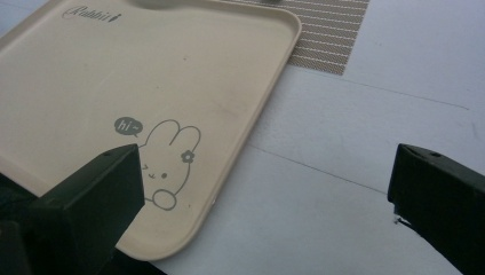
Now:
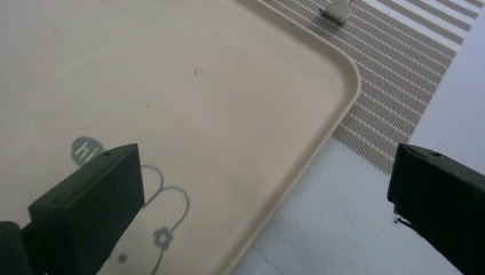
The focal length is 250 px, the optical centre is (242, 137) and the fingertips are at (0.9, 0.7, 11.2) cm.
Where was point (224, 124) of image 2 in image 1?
[212, 81]
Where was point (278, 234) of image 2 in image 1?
[268, 134]
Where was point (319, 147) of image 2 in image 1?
[279, 73]
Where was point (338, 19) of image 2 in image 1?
out of view
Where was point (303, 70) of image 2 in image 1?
[260, 32]
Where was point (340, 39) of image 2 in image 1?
[283, 5]
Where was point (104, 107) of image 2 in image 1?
[129, 97]
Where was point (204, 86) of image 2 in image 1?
[192, 64]
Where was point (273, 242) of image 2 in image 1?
[266, 139]
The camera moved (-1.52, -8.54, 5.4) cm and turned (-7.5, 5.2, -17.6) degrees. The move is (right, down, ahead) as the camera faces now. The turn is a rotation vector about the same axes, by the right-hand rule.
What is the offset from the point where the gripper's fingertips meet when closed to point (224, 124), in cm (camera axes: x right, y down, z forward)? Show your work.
Same point in image 1: (212, 81)
Lens distortion: small
Corrected for the turn = (212, 81) rotated by (7.5, -5.2, 17.6) degrees = (212, 34)
Parallax in y = 34 − 124 = -90 px
Pixels from centre = 34 − 137 = -103 px
Depth = (focal length × move down − pixels from centre × move ahead) / parallax = (250 × (-8.54) − (-103) × 5.4) / (-90) = (-2135 − (-556.2)) / (-90) = -1578.8 / (-90) = 17.5 cm
Right of the camera = (x − centre x) × depth / focal length = (224 − 242) × 17.5 / 250 = -1.3 cm
Down from the camera = (y − centre y) × depth / focal length = (124 − 137) × 17.5 / 250 = -0.9 cm
From the fingertips = (right, down, depth) − fingertips = (-1.3, -0.9, 17.5) − (0.9, 0.7, 11.2) = (-2.2, -1.6, 6.3) cm
Would closing now pinch that exact spot? no
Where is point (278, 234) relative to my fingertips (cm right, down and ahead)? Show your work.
Same point in image 1: (268, 134)
Lens distortion: small
Corrected for the turn = (268, 134) rotated by (7.5, -5.2, 17.6) degrees = (250, 106)
Parallax in y = 106 − 234 = -128 px
Pixels from centre = 106 − 137 = -31 px
Depth = (focal length × move down − pixels from centre × move ahead) / parallax = (250 × (-8.54) − (-31) × 5.4) / (-128) = (-2135 − (-167.4)) / (-128) = -1967.6 / (-128) = 15.4 cm
Right of the camera = (x − centre x) × depth / focal length = (278 − 242) × 15.4 / 250 = 2.2 cm
Down from the camera = (y − centre y) × depth / focal length = (234 − 137) × 15.4 / 250 = 6.0 cm
From the fingertips = (right, down, depth) − fingertips = (2.2, 6.0, 15.4) − (0.9, 0.7, 11.2) = (1.3, 5.3, 4.2) cm
Would closing now pinch that exact spot? no
